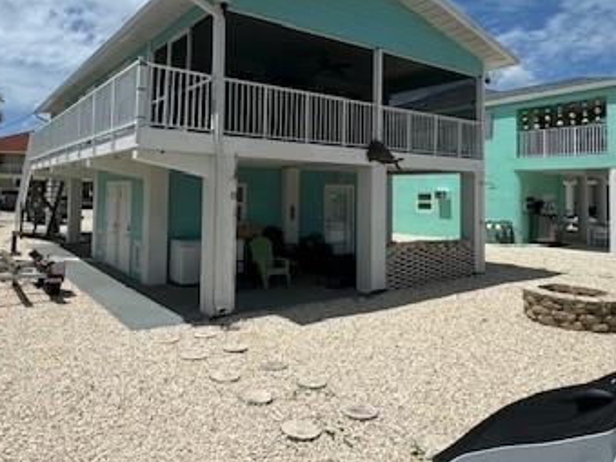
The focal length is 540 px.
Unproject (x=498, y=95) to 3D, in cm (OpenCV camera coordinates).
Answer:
(768, -557, 2212)

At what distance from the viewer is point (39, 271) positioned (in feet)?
34.7

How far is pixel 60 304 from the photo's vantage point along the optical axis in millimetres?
9943

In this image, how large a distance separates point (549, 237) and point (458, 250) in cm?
1047

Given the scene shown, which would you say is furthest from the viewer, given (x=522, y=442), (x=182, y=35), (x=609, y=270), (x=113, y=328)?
(x=609, y=270)

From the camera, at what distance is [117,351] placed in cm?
731

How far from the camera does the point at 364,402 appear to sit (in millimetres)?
5916

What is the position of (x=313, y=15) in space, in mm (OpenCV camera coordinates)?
(98, -4329, 10461)

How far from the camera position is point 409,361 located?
289 inches

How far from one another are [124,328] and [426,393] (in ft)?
15.4

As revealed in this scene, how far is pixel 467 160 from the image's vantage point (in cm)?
1397

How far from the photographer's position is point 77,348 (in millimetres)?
7394

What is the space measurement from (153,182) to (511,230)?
52.0 feet

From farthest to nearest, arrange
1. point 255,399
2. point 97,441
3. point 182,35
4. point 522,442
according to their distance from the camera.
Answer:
point 182,35, point 255,399, point 97,441, point 522,442

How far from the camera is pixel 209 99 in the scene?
931 cm

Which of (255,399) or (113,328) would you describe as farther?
(113,328)

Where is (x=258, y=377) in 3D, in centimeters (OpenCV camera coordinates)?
(-60, 168, 655)

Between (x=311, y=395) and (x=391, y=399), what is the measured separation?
2.77 feet

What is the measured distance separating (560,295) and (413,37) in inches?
267

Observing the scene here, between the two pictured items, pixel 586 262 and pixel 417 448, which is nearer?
pixel 417 448

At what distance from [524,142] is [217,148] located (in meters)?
16.3

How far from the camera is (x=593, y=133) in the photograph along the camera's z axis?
64.4 feet

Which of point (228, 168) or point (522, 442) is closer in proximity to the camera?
point (522, 442)
